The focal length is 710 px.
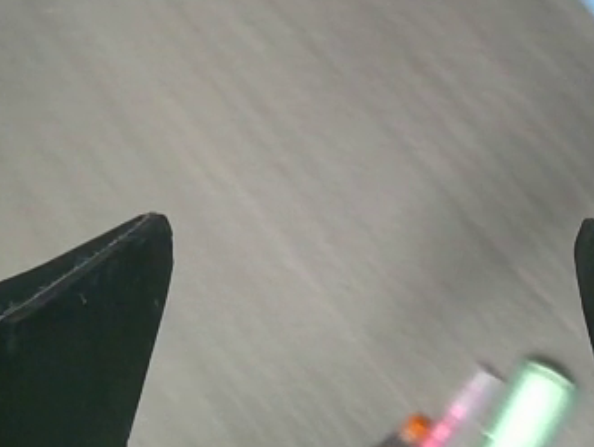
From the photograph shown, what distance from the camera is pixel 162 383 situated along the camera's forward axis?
1.266 feet

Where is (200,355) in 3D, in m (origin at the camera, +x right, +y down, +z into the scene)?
(-0.048, 0.067, 0.379)

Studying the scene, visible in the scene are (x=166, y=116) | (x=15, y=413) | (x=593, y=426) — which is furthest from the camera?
(x=166, y=116)

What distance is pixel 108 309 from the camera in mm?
124

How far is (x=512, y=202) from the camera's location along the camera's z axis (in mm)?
329

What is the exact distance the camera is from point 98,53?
39.7 cm

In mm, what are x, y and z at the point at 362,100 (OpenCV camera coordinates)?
(33, -62, 351)

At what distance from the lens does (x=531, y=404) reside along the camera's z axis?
0.317 m

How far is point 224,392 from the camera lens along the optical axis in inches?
14.79

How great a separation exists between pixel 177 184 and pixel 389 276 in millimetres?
123

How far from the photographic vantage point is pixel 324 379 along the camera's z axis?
14.14 inches

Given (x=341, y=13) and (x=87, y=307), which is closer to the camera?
(x=87, y=307)

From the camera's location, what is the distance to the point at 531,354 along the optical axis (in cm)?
32.8

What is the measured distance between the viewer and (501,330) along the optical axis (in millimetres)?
332

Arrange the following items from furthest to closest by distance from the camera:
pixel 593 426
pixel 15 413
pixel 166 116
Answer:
pixel 166 116 > pixel 593 426 > pixel 15 413

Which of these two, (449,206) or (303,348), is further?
(303,348)

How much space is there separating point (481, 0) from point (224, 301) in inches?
7.89

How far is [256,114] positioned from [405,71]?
0.266 feet

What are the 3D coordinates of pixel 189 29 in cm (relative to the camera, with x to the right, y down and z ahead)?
(-5.7, -10.4, 38.0)

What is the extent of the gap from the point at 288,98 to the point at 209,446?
0.181 meters

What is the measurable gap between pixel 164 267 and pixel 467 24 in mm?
237

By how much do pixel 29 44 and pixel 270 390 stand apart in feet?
0.771

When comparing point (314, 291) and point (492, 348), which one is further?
point (314, 291)
